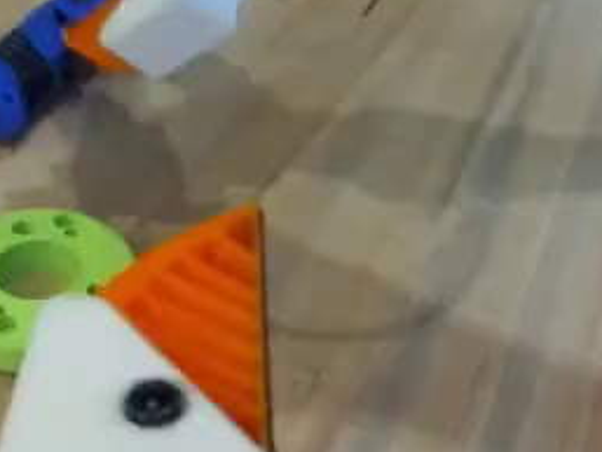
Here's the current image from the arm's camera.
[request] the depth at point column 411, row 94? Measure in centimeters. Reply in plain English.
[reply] Point column 411, row 94 lies at roughly 57.0 centimeters from the camera.
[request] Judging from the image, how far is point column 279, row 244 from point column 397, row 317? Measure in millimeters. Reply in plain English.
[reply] The distance separating point column 279, row 244 and point column 397, row 317 is roughly 71 millimeters.
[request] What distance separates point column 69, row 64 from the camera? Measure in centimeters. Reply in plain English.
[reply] The camera sees point column 69, row 64 at a depth of 49.4 centimeters.
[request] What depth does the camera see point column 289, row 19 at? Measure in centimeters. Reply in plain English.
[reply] The z-distance from the camera to point column 289, row 19 is 63.3 centimeters.
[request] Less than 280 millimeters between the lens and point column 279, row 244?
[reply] No
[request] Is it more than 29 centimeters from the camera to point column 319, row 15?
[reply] Yes
